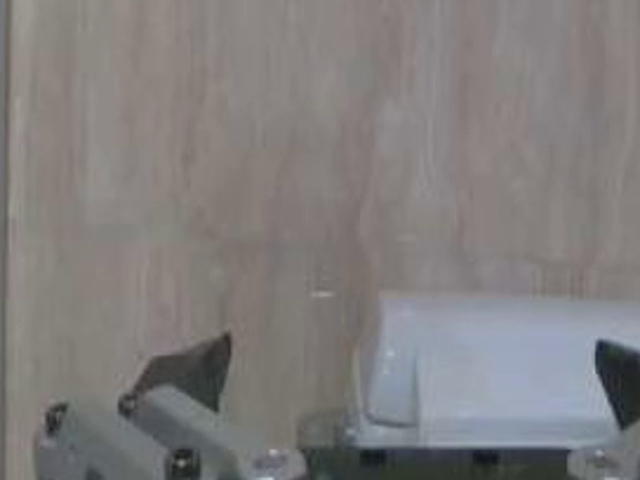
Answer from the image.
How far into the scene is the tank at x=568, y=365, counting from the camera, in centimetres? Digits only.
61.4
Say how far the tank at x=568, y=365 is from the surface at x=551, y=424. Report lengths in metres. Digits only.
0.069
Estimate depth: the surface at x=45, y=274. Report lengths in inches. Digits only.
31.6
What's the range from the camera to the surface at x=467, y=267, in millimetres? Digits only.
807
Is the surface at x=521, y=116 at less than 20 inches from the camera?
no
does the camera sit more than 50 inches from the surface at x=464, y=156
no
